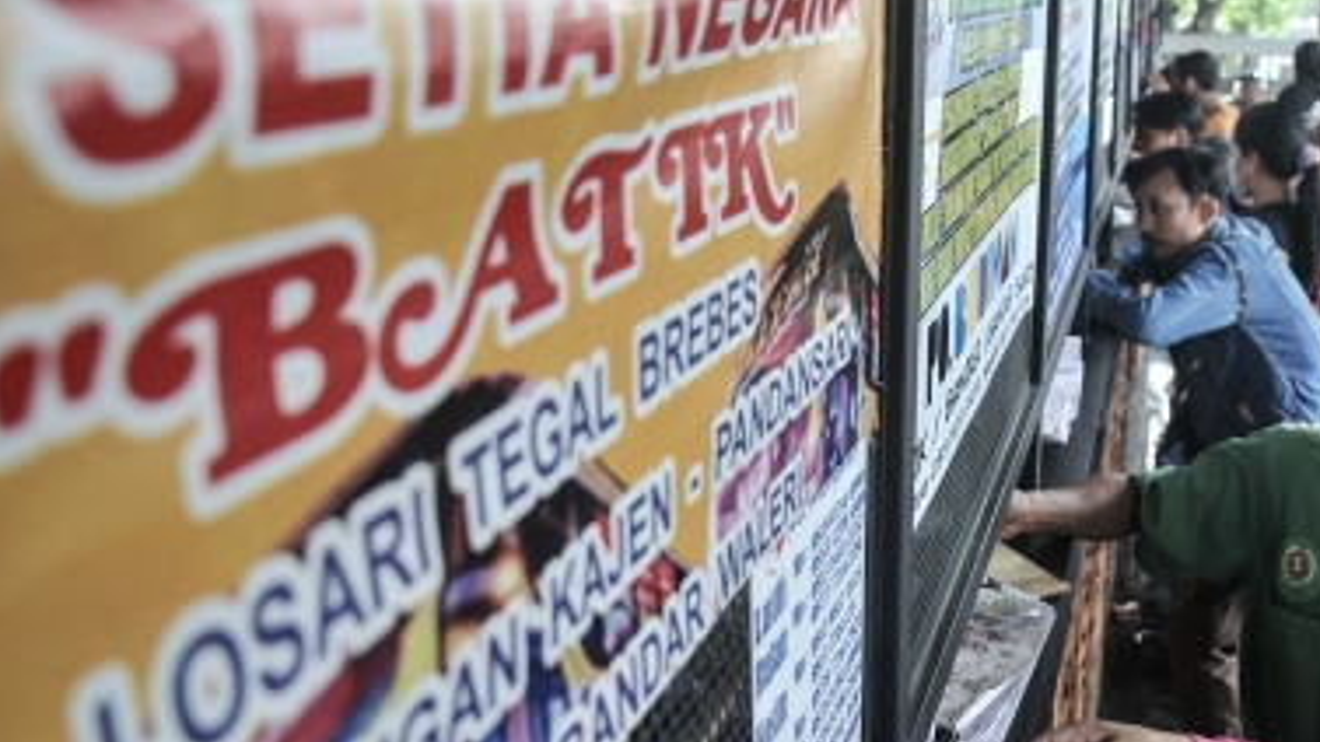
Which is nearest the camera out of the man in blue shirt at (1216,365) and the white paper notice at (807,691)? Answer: The white paper notice.
